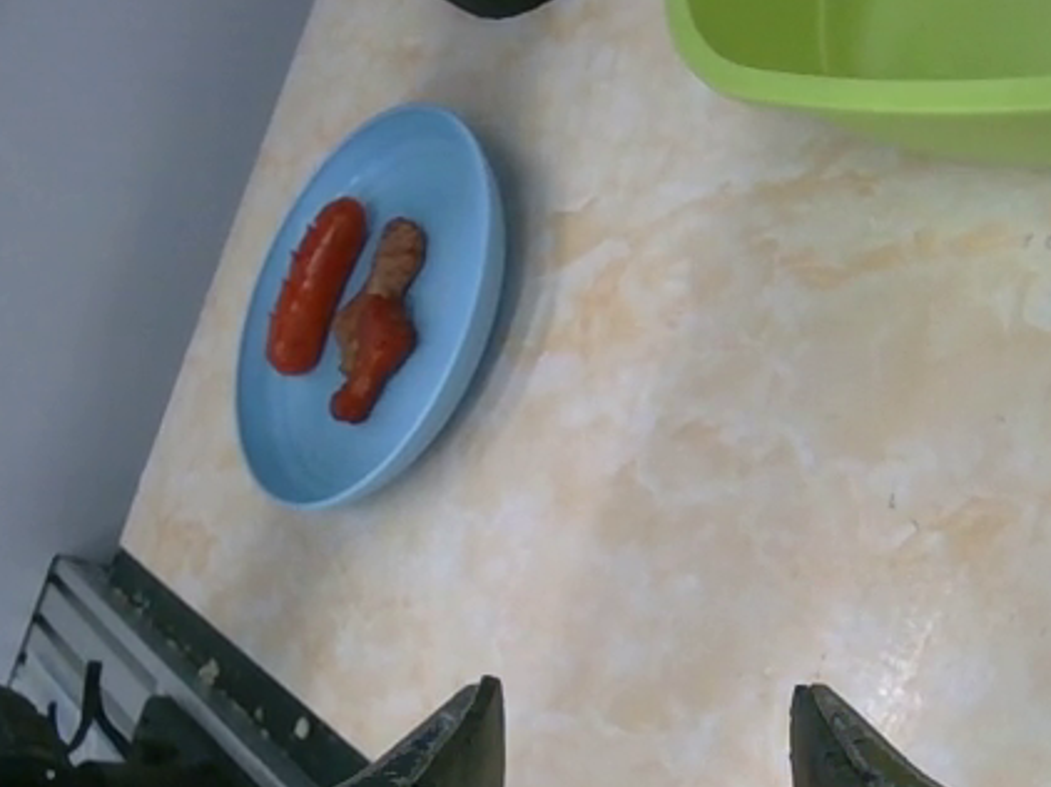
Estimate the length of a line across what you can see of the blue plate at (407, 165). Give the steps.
Physical span ≈ 19.6 cm
Edge pixels: (293, 507), (451, 114)
Span in the image = √((451 − 293)² + (507 − 114)²) = 424 px
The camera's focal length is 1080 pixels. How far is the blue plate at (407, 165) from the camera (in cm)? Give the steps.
Distance from the camera = focal length × physical span ÷ span in the image = 1080 × 19.6 ÷ 424 = 49.9 cm
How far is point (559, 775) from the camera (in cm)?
39.5
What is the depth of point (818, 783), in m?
0.12
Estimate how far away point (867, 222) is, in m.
0.36
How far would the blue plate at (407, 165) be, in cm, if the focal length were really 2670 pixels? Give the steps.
Distance from the camera = focal length × physical span ÷ span in the image = 2670 × 19.6 ÷ 424 = 123.4 cm
